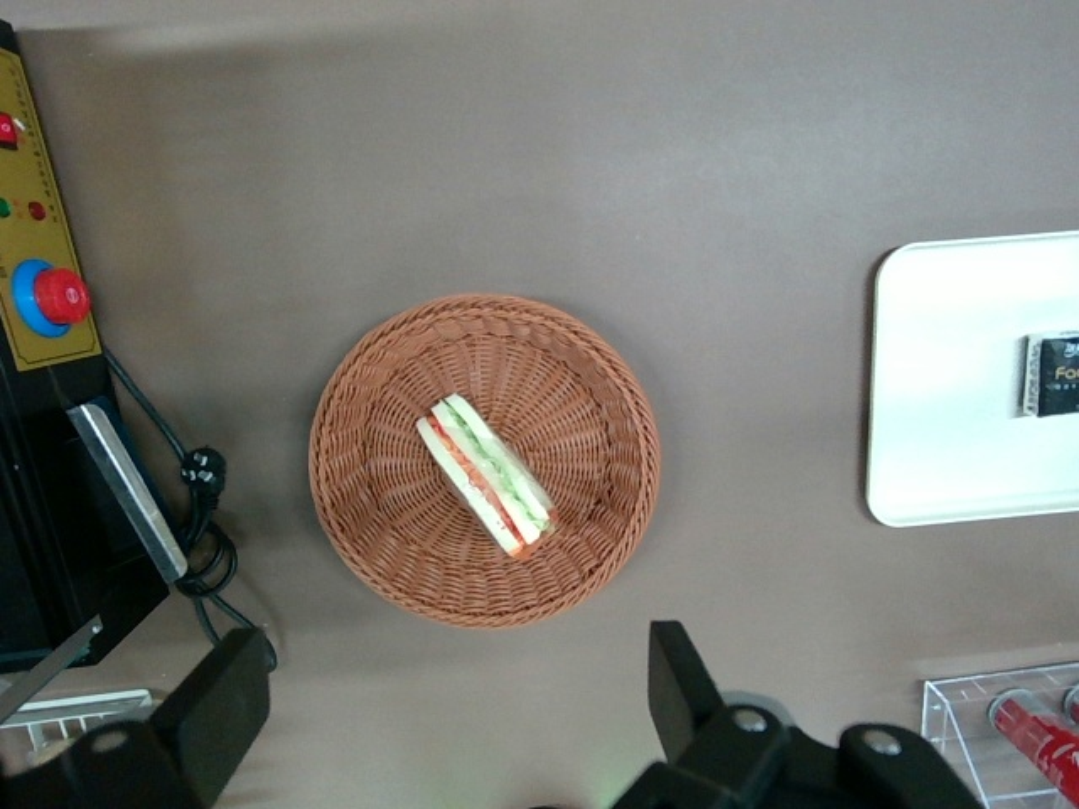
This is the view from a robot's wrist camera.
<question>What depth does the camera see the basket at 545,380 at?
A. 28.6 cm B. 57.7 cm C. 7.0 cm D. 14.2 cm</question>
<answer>B</answer>
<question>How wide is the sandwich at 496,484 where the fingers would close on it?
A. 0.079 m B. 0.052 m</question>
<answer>B</answer>
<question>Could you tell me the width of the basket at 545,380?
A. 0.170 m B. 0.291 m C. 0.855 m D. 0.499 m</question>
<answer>B</answer>
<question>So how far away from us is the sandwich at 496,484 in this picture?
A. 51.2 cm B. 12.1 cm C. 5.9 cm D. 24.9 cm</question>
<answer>A</answer>
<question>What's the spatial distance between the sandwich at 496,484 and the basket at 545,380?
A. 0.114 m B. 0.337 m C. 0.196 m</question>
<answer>A</answer>
